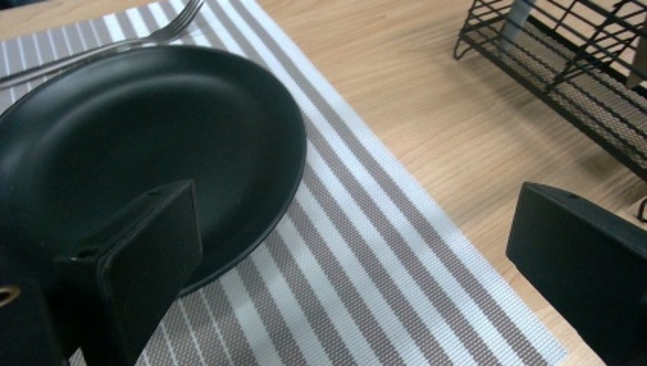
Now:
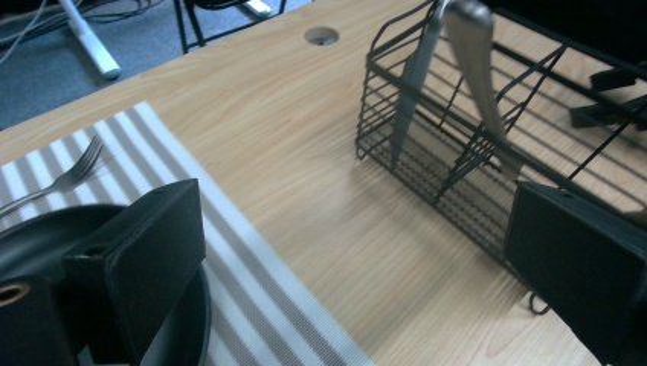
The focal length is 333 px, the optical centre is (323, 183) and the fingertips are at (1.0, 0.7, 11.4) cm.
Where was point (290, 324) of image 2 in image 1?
[377, 184]
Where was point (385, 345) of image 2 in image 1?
[475, 220]
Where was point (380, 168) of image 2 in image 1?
[480, 68]
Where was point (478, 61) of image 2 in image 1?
out of view
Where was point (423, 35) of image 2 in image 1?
out of view
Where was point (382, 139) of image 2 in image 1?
[491, 34]
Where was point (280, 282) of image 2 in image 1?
[368, 148]
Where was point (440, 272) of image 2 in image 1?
[538, 168]
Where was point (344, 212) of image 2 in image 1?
[437, 101]
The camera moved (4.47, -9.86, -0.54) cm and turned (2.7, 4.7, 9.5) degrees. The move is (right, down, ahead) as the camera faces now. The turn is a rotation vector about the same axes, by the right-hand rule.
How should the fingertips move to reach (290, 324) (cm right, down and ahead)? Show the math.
In image 1: (377, 184)
Lens distortion: small
Without the rotation = (377, 184) rotated by (-2.7, -4.7, -9.5) degrees = (350, 193)
Disparity in y = 193 - 324 = -131 px
Pixels from centre = 193 - 183 = 10 px
Depth = (focal length * move down - pixels from centre * move ahead) / disparity = (333 * (-9.86) - 10 * (-0.54)) / (-131) = (-3283.38 - (-5.4)) / (-131) = -3277.98 / (-131) = 25.0 cm
Right of the camera = (x - centre x) * depth / focal length = (290 - 323) * 25.0 / 333 = -2.5 cm
Down from the camera = (y - centre y) * depth / focal length = (324 - 183) * 25.0 / 333 = 10.6 cm
Offset = (right, down, depth) - fingertips = (-2.5, 10.6, 25.0) - (1.0, 0.7, 11.4) = (-3.5, 9.9, 13.6) cm
Is that point where the fingertips would close? no
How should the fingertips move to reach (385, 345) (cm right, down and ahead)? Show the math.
In image 1: (475, 220)
Lens distortion: small
Without the rotation = (475, 220) rotated by (-2.7, -4.7, -9.5) degrees = (449, 212)
Disparity in y = 212 - 345 = -133 px
Pixels from centre = 212 - 183 = 29 px
Depth = (focal length * move down - pixels from centre * move ahead) / disparity = (333 * (-9.86) - 29 * (-0.54)) / (-133) = (-3283.38 - (-15.66)) / (-133) = -3267.72 / (-133) = 24.6 cm
Right of the camera = (x - centre x) * depth / focal length = (385 - 323) * 24.6 / 333 = 4.6 cm
Down from the camera = (y - centre y) * depth / focal length = (345 - 183) * 24.6 / 333 = 12.0 cm
Offset = (right, down, depth) - fingertips = (4.6, 12.0, 24.6) - (1.0, 0.7, 11.4) = (3.6, 11.3, 13.2) cm
Is that point where the fingertips would close? no
